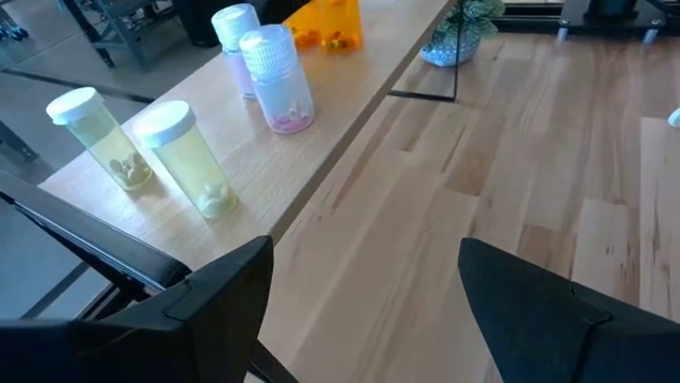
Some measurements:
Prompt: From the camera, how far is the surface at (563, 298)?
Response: ~6.8 centimetres

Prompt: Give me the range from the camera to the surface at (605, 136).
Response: ~37.4 centimetres

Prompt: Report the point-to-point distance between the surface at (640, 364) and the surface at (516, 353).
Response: ~3.1 centimetres

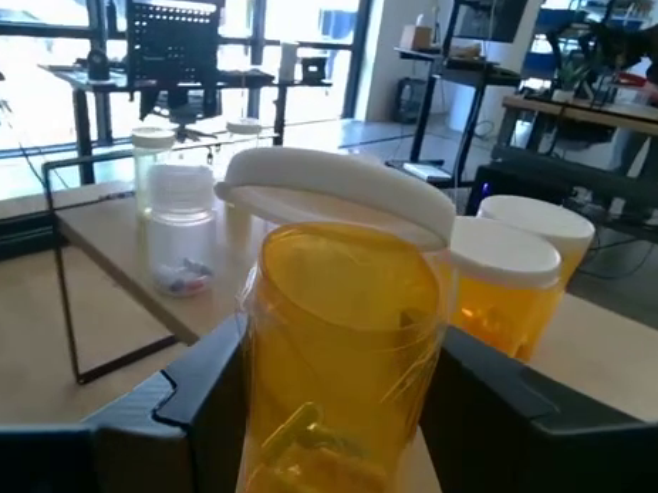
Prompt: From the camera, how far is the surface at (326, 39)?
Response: ~480.0 centimetres

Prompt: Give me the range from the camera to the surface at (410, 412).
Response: ~8.8 centimetres

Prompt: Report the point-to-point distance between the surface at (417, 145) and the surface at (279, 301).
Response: ~395.5 centimetres

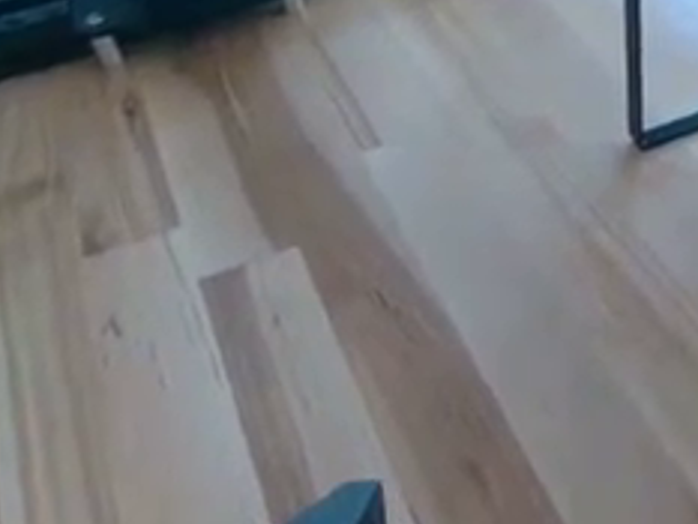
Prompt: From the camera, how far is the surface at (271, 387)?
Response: ~37.8 centimetres

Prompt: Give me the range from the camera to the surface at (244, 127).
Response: ~51.3 centimetres

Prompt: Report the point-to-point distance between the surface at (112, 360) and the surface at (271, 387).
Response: ~7.1 centimetres

